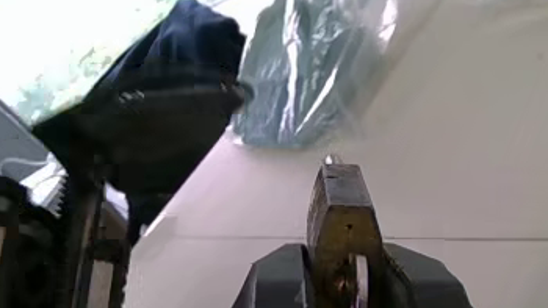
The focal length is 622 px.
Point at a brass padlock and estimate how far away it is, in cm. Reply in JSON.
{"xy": [345, 240], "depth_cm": 8.9}
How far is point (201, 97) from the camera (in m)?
0.163
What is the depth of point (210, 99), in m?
0.164
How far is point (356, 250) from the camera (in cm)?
8.9
